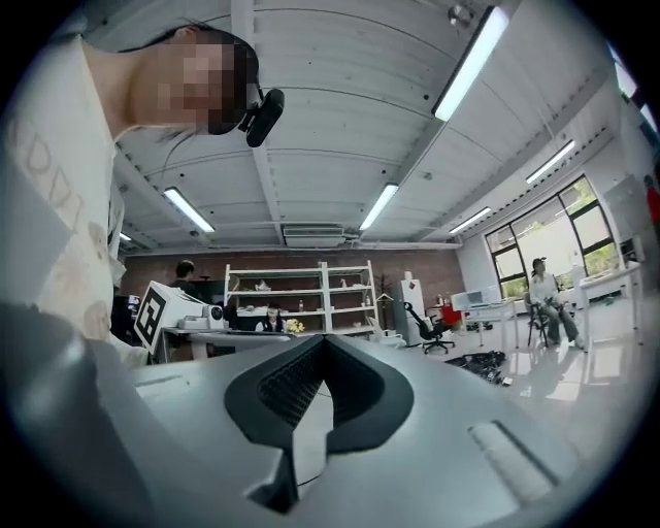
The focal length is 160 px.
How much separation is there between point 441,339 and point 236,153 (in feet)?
16.11

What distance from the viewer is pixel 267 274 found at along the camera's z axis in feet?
10.67

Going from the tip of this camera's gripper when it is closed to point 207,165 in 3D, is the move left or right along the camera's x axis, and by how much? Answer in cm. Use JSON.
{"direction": "left", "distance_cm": 159.4}

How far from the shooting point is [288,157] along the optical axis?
1744 mm

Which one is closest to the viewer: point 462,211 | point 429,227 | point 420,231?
point 462,211

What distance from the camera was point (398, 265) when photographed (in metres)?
4.18

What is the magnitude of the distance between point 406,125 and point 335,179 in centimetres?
121.2

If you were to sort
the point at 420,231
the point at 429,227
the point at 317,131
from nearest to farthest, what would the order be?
1. the point at 317,131
2. the point at 429,227
3. the point at 420,231

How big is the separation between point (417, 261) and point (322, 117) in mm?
4398

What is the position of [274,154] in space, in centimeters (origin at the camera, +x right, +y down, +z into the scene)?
(-64.5, -130.4, 167.2)

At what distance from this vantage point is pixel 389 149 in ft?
5.50

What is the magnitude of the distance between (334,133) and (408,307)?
3.15 m

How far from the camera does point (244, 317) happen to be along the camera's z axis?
2.59 metres

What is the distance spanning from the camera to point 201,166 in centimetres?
158.7

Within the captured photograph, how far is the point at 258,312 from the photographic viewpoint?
2740 mm

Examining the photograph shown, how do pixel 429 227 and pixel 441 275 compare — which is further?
pixel 441 275

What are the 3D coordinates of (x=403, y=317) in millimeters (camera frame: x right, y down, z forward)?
(1748, 1320, 3223)

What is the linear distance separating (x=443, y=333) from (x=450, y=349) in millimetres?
768

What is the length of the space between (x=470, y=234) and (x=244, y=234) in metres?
6.72

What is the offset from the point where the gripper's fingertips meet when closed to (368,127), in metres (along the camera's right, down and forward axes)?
(0.473, -1.524, 1.297)

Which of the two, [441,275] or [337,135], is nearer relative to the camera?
[337,135]

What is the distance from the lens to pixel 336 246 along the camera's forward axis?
3974 mm

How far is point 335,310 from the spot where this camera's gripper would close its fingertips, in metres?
3.03

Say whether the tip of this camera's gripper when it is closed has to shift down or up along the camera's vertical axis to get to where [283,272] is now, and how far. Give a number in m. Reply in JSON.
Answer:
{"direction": "down", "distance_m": 0.224}

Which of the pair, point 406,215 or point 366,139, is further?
point 406,215

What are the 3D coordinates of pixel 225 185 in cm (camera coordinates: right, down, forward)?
(-155.7, -113.7, 201.6)

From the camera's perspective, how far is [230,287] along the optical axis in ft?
10.06
